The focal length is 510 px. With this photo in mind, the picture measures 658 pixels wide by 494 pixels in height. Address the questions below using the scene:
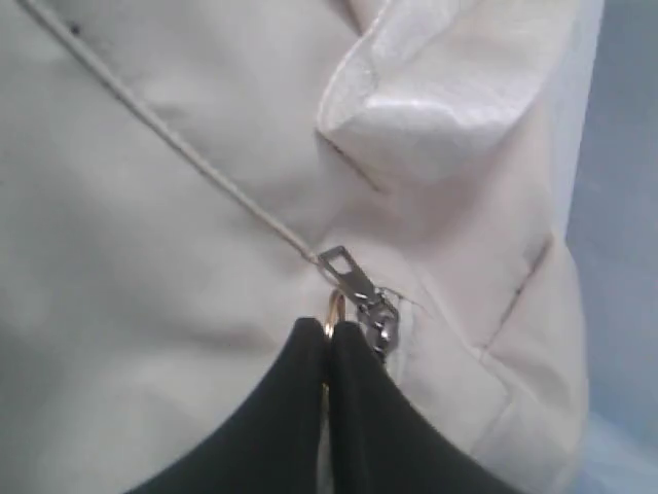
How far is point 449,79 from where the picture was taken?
0.482ft

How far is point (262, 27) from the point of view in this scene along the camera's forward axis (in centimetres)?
13.0

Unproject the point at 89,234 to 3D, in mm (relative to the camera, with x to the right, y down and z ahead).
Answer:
(-53, 2, 113)

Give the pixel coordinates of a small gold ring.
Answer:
(333,307)

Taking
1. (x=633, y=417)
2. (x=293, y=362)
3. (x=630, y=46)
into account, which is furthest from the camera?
(x=633, y=417)

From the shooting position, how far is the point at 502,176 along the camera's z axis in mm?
186

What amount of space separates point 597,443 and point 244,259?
0.618 meters

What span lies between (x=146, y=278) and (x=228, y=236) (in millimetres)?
24

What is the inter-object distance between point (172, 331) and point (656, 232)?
17.95 inches

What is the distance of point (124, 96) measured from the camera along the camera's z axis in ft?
0.365

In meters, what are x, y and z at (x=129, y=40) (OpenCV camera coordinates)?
(-0.042, -0.040, 0.109)

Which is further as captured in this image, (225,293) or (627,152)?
(627,152)

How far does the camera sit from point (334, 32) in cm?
14.5

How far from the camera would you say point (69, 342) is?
117mm

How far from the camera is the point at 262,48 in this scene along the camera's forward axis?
13.1 centimetres

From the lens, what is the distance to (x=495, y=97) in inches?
5.82

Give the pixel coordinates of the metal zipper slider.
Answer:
[375, 313]

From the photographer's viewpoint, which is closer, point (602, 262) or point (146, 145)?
point (146, 145)

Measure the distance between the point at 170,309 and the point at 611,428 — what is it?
0.607 metres
